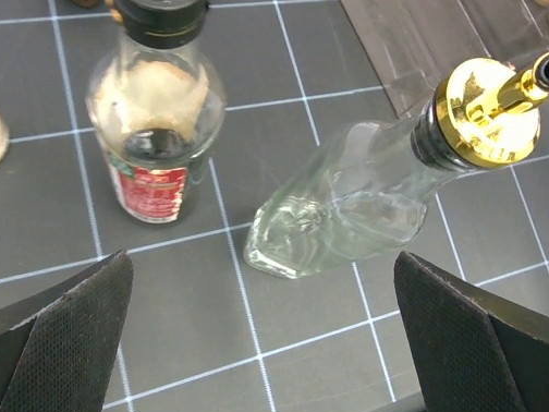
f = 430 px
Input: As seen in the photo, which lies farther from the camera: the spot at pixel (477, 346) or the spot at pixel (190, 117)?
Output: The spot at pixel (190, 117).
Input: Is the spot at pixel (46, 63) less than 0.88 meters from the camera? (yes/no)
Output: Yes.
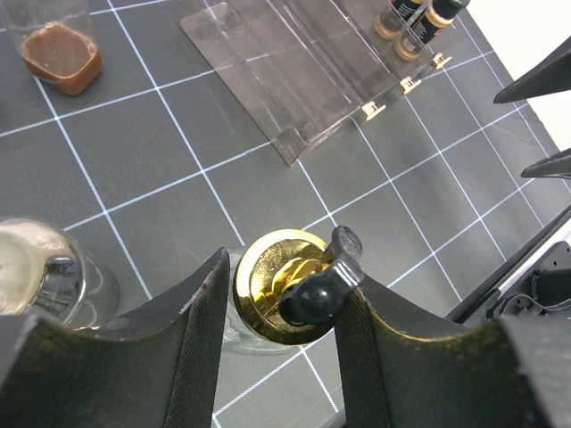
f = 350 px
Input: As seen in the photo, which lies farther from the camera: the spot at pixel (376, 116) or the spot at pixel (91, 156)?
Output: The spot at pixel (376, 116).
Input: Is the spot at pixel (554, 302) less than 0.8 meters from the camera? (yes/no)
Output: Yes.
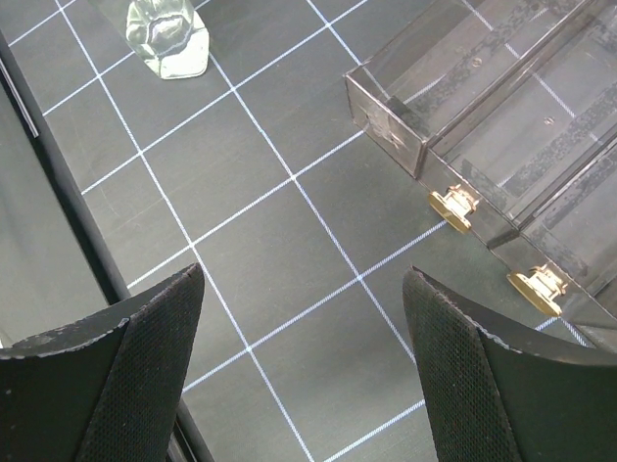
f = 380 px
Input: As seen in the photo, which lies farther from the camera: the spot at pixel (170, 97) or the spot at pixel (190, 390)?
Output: The spot at pixel (170, 97).
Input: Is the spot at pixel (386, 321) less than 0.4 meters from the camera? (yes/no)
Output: Yes.
